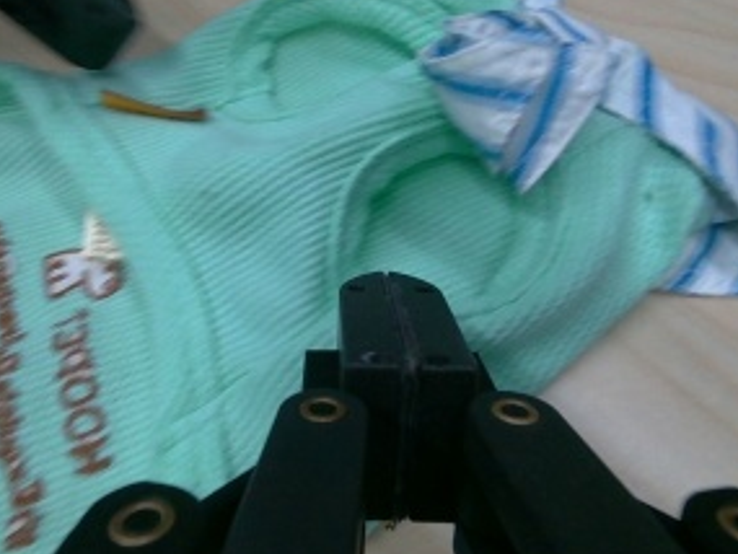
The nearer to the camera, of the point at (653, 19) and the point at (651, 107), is the point at (651, 107).
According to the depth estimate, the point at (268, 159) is 126 mm from the camera.
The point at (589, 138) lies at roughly 144 mm from the camera.
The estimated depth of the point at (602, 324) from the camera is 136 mm.
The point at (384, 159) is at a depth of 127 mm.
